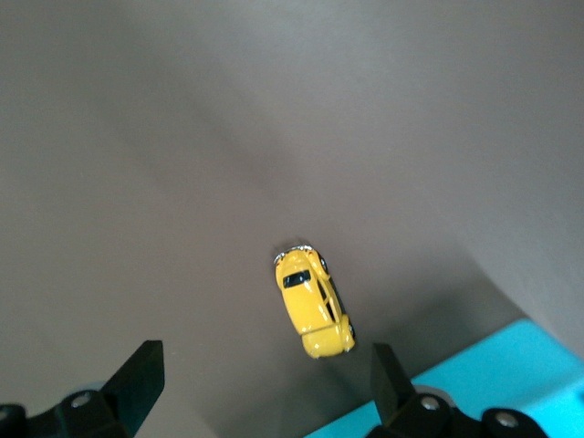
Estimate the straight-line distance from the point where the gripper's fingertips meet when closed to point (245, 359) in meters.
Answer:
0.220

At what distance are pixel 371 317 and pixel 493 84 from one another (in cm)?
21.8

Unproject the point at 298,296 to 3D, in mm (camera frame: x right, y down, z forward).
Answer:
(4, 65, 303)

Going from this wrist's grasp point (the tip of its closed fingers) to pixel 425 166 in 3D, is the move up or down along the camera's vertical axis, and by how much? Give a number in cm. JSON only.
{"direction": "up", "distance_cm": 10.4}

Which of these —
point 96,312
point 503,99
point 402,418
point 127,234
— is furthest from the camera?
point 96,312

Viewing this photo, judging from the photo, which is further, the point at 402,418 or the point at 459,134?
the point at 459,134

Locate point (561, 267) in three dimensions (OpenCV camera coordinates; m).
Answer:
(0.217, 0.038, 0.283)

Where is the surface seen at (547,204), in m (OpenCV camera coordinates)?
(0.201, -0.012, 0.276)

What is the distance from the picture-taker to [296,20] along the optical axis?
28.7cm

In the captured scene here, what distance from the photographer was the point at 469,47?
26.6 cm

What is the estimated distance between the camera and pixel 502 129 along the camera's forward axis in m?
0.272

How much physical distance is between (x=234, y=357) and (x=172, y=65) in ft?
0.952

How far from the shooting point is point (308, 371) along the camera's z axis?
352mm

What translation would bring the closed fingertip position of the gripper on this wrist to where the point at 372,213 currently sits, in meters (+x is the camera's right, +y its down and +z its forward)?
(0.079, -0.066, 0.143)

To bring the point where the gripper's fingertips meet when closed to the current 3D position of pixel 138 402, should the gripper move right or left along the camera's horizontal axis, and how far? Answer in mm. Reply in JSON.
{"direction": "left", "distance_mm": 45}

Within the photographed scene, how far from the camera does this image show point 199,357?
0.374 meters

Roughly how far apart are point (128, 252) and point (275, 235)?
160 mm

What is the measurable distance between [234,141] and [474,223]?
21.8cm

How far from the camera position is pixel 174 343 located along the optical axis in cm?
37.7

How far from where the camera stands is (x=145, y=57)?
0.320 m

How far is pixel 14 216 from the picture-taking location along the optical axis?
38.7 centimetres

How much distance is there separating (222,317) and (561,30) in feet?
1.215

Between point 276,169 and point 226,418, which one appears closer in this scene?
point 276,169

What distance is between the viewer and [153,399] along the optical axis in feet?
0.459

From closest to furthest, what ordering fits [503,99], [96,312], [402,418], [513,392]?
[402,418] < [513,392] < [503,99] < [96,312]

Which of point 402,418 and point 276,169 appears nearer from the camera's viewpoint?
point 402,418

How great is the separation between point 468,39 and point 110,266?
0.393m
